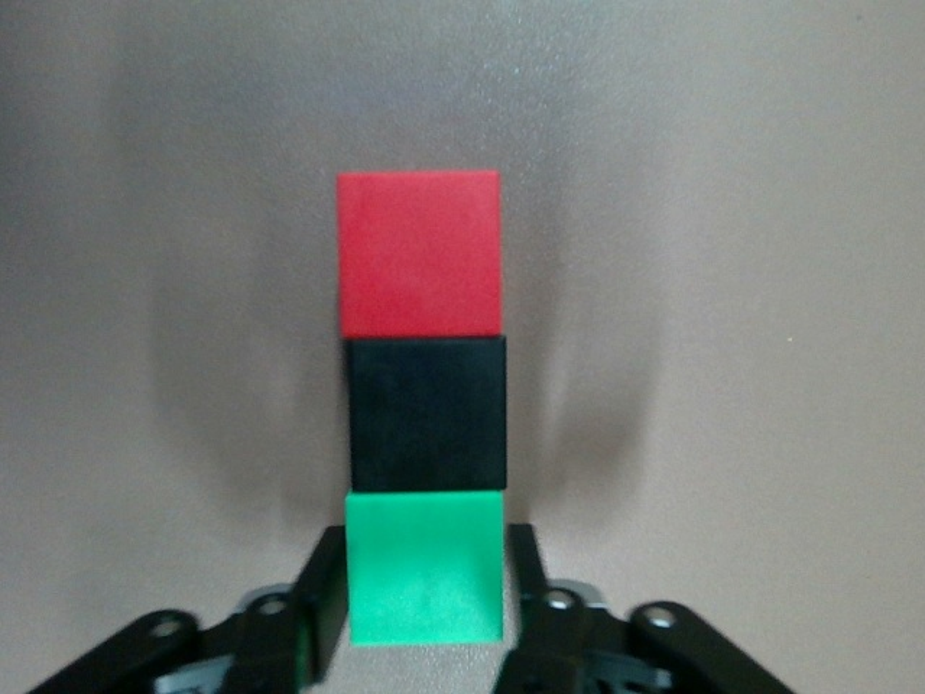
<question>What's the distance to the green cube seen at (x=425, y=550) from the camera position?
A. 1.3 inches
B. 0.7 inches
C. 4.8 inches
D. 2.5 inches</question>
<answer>C. 4.8 inches</answer>
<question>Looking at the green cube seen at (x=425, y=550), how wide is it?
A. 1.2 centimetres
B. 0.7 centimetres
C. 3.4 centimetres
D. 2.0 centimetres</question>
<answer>C. 3.4 centimetres</answer>
